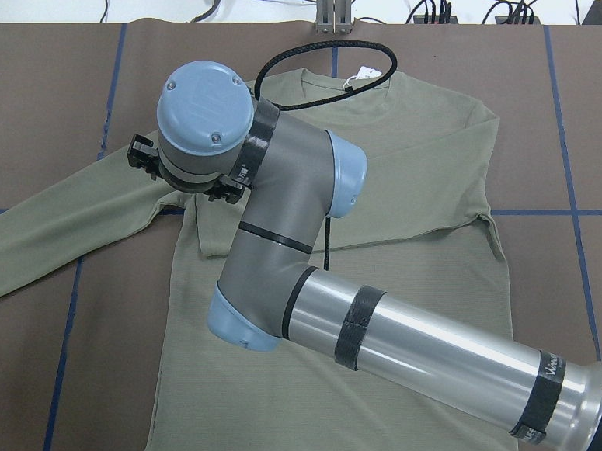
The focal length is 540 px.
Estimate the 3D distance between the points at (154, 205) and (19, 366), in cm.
31.2
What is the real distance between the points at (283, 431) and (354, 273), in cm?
26.2
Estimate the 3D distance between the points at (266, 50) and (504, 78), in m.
0.45
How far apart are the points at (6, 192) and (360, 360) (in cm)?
74.4
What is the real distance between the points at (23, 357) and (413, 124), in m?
0.73
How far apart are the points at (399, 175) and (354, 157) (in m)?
0.42
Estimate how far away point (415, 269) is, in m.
0.86
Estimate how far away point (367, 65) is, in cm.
100.7
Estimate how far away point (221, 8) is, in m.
1.20
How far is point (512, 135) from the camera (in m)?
0.96
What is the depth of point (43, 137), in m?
0.94
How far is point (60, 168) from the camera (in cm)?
92.6
